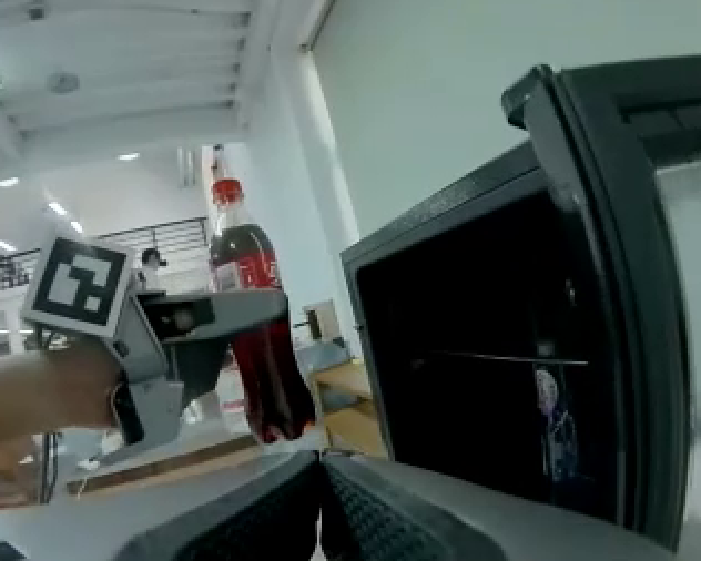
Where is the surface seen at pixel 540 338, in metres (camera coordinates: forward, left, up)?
(0.525, -0.319, -0.096)

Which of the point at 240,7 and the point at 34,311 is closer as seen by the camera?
the point at 34,311

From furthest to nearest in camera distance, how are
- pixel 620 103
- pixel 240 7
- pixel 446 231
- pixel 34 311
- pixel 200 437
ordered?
pixel 200 437, pixel 240 7, pixel 446 231, pixel 34 311, pixel 620 103

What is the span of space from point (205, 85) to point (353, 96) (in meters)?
1.596

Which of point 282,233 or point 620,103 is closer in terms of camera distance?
point 620,103

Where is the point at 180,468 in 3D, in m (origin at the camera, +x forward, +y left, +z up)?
(2.065, 1.208, -1.374)

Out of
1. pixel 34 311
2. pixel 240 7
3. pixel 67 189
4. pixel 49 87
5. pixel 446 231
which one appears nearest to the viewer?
pixel 34 311

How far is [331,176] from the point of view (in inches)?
74.31

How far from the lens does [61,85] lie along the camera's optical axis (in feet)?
4.554

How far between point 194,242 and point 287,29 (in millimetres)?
4057

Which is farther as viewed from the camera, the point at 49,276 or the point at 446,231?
the point at 446,231

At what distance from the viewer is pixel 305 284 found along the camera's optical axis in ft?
7.332

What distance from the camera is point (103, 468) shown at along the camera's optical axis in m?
1.882

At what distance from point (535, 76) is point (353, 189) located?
1.768 meters

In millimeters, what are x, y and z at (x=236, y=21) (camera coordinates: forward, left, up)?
(1899, 761, 1803)

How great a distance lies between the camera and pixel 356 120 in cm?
169.5

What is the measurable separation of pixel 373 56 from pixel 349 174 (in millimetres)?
647

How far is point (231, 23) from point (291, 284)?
194.5 cm

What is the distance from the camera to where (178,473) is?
2034 millimetres

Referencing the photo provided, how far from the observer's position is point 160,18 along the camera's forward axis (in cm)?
163.6

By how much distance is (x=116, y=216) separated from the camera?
4628 millimetres

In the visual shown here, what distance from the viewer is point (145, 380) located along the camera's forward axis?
20.9cm

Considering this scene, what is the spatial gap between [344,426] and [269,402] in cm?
130.7
